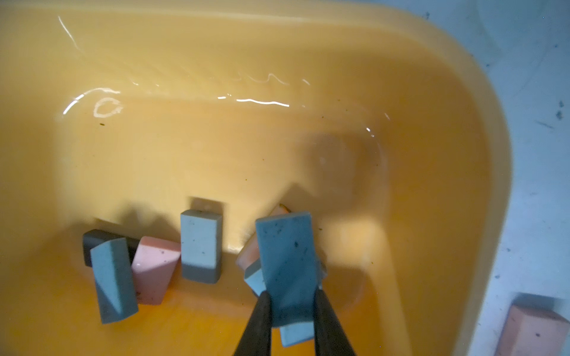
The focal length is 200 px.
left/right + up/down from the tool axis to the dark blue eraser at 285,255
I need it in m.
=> Left: 0.001 m, then up: 0.023 m
